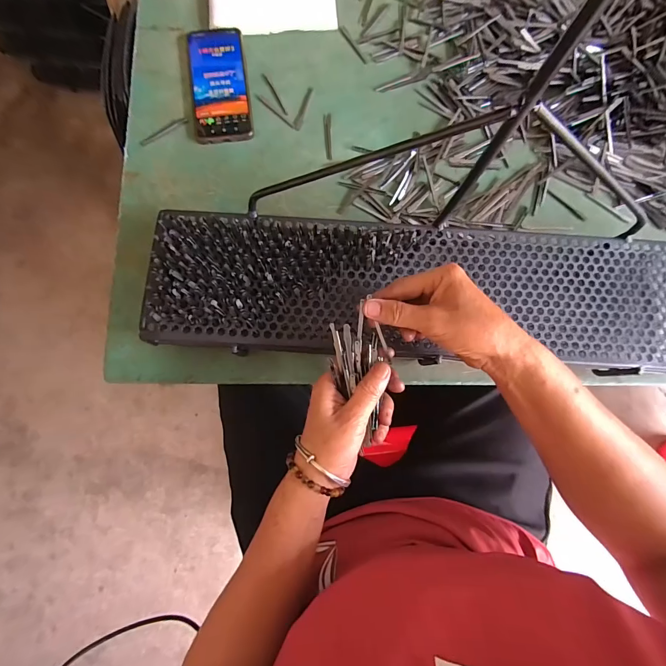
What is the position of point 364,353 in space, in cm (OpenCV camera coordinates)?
(2.9, 1.9, 31.5)

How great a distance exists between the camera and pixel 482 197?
1.485ft

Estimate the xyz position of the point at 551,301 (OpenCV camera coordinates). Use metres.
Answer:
(0.237, -0.034, 0.370)

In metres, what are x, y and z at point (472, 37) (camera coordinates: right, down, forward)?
(0.197, -0.416, 0.482)

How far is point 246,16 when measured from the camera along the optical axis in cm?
47.6

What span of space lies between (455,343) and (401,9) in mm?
527

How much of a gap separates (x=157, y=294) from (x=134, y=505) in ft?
2.932

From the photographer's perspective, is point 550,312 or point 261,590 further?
point 550,312

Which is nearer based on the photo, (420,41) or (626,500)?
(626,500)

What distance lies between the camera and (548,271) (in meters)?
0.374

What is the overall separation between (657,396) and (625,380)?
0.905 meters

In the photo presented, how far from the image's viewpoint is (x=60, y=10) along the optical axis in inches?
36.49

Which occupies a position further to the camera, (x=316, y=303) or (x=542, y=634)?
(x=316, y=303)

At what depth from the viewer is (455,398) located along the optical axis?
1.793 feet

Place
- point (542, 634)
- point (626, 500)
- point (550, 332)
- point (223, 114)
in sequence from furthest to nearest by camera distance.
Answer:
point (223, 114) > point (550, 332) > point (626, 500) > point (542, 634)

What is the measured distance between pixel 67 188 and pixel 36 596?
1.185 meters

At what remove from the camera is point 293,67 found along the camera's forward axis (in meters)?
0.477

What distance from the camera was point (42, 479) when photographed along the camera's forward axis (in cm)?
98.3

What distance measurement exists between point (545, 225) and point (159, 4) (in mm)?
616

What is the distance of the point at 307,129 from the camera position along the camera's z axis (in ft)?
1.517

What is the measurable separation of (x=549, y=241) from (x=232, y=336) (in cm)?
36.0

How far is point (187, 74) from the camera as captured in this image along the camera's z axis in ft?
1.525

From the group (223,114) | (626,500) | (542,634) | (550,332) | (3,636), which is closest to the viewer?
(542,634)
